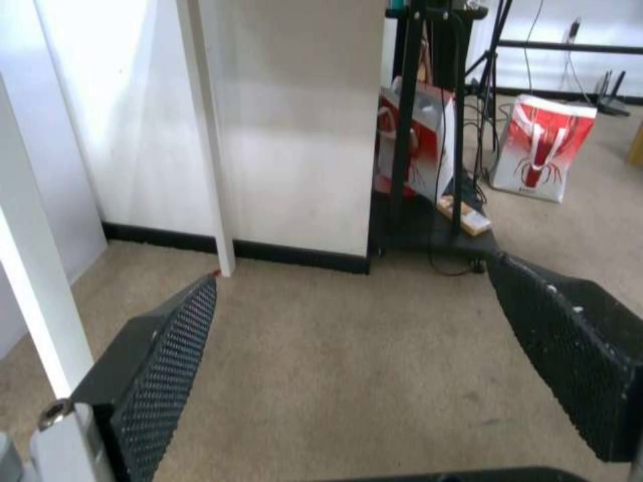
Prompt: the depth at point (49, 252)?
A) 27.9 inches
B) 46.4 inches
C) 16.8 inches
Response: C) 16.8 inches

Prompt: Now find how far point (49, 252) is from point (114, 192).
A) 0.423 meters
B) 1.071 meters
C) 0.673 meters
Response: C) 0.673 meters

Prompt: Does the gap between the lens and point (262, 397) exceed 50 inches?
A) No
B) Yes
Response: A) No

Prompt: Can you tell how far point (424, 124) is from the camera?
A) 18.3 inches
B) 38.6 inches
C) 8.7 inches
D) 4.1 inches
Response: B) 38.6 inches

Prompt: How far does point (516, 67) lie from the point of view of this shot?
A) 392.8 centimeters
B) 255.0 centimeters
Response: B) 255.0 centimeters

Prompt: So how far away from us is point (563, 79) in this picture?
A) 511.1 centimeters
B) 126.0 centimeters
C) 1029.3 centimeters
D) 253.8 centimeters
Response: D) 253.8 centimeters

